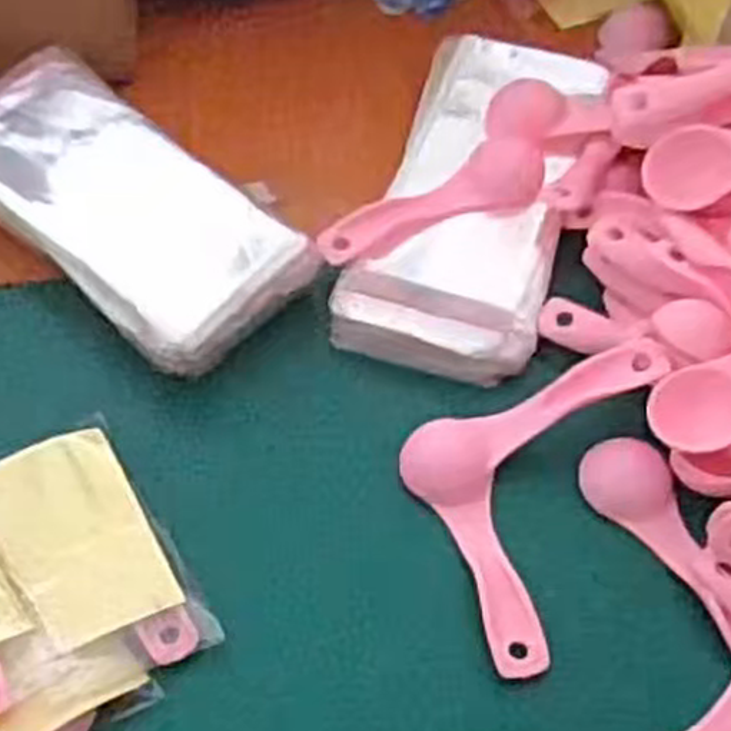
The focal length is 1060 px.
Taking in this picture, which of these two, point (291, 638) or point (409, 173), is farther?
point (409, 173)

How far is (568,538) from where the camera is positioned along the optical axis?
0.428 m

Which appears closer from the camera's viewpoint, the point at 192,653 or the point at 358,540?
the point at 192,653

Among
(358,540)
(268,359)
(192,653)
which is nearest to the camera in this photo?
(192,653)

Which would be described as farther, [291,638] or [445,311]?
[445,311]

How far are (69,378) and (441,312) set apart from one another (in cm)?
16.8

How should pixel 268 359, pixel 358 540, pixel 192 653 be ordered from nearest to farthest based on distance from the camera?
pixel 192 653 → pixel 358 540 → pixel 268 359

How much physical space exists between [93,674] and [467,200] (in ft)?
0.889

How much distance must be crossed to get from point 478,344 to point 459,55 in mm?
169

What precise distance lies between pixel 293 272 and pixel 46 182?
0.409ft

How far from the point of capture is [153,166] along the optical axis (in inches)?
19.58

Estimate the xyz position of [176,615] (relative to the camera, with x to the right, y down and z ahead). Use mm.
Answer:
(-72, 95, 394)

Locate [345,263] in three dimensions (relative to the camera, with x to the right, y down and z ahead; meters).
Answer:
(-0.010, -0.045, 0.488)

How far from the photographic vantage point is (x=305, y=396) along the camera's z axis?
0.477 meters

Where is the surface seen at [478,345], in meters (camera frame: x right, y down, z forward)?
(0.048, -0.008, 0.465)

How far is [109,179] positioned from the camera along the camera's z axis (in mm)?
493

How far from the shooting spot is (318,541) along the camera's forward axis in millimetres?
434

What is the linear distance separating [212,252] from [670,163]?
196mm

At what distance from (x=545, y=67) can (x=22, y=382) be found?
29.7 cm

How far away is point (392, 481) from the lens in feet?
1.475

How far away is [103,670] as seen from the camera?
0.381 m

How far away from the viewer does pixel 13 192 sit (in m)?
0.487

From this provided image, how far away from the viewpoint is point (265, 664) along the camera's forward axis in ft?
1.316
